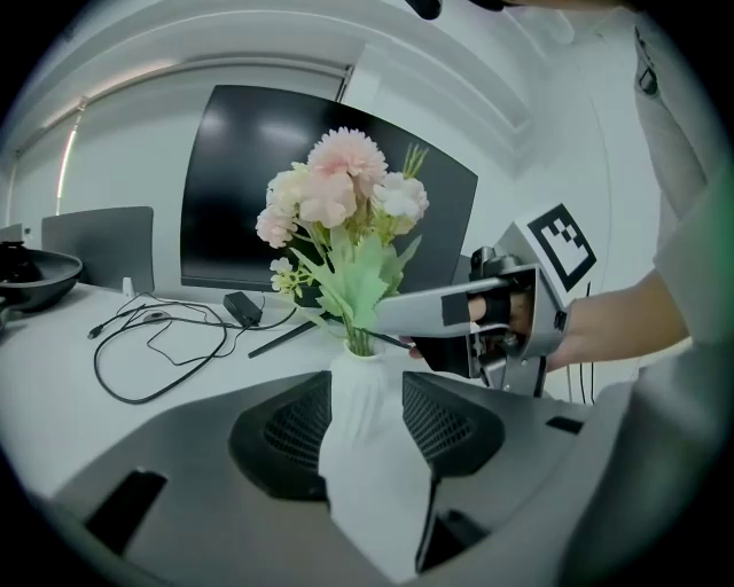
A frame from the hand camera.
Input: Is the surface at 486,206 in excess of 50 inches from the lens? Write 1 for yes and 0 for no.
Output: 0
Input: From the camera, how far is the surface at 411,241? Use inches.
Output: 14.1 inches.
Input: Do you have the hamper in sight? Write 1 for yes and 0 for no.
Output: 0
